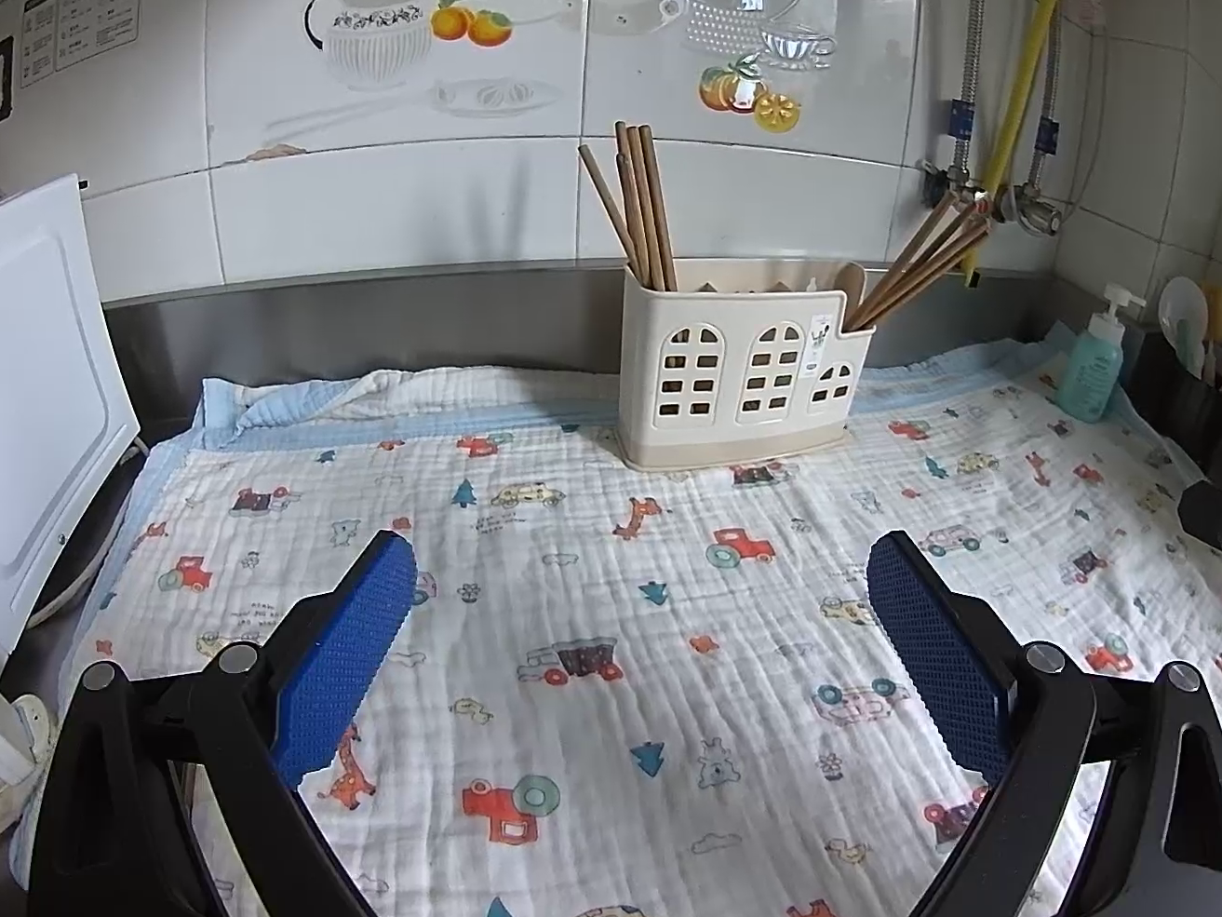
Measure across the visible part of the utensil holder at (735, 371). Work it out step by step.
True span ≈ 15.6 cm
Edge pixels: (745, 260), (745, 462)
Span in the image = 462 − 260 = 202 px
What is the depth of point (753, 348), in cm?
39.0
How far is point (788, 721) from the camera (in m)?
0.25
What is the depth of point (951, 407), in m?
0.54
